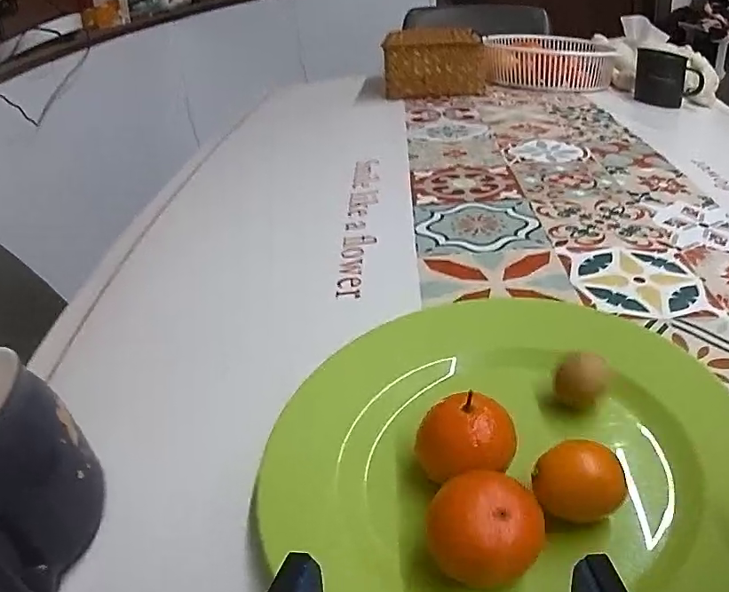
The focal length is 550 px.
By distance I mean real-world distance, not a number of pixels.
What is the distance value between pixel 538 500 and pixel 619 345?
0.376 ft

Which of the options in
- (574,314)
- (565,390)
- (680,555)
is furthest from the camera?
(574,314)

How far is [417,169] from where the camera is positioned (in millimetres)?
550

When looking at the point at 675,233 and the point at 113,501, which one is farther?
the point at 675,233

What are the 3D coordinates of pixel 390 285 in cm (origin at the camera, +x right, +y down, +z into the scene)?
(1.7, -0.7, 36.4)

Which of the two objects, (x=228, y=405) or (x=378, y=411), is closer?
(x=378, y=411)

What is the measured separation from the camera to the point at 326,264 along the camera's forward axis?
0.401 meters

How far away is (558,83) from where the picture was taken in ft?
2.720

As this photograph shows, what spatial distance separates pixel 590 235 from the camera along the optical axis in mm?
396

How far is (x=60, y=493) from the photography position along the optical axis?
20.3 cm

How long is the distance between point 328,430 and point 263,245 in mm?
241

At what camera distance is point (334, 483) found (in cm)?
21.5

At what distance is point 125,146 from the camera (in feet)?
4.586

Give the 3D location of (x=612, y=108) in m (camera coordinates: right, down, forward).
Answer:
(0.363, -0.310, 0.754)

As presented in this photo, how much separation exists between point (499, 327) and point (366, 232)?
0.600 feet

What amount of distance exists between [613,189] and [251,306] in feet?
1.120

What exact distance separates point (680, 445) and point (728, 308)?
0.152 m

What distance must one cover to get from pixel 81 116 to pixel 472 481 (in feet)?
4.459

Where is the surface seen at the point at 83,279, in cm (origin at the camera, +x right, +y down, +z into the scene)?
(-66.2, -7.3, 117.3)

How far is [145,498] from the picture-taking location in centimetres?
24.0

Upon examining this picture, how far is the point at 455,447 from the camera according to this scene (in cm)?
19.6

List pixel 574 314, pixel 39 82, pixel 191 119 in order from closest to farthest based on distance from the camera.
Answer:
pixel 574 314 < pixel 39 82 < pixel 191 119

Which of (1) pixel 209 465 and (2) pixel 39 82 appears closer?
(1) pixel 209 465
